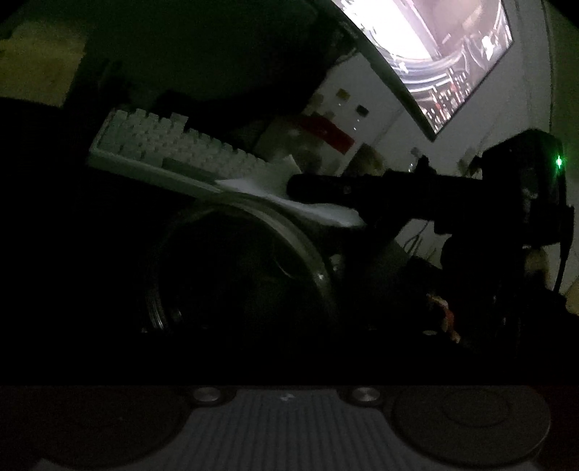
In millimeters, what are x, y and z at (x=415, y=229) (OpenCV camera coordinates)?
(529, -85, 1019)

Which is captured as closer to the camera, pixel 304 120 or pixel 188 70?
pixel 188 70

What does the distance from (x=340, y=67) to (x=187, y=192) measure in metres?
0.499

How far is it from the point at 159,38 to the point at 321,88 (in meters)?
0.372

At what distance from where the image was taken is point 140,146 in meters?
0.233

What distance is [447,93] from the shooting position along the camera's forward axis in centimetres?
35.6

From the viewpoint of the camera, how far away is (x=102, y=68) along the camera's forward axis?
0.252 metres

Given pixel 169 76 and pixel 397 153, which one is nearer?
pixel 169 76

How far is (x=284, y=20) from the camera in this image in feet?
1.293

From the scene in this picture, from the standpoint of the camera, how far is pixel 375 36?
9.77 inches

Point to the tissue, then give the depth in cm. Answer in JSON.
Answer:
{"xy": [311, 208], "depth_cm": 17.0}

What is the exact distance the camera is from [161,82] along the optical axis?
15.56 inches

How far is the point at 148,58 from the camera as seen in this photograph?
0.351m

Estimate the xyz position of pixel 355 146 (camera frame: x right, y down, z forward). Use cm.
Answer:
(19.2, -28.7, 70.1)

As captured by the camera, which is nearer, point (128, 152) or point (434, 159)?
point (128, 152)

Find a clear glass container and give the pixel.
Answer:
[289, 231]

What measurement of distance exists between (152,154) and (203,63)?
30.6 centimetres

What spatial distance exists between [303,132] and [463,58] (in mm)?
407

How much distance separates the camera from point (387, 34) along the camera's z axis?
0.818 feet
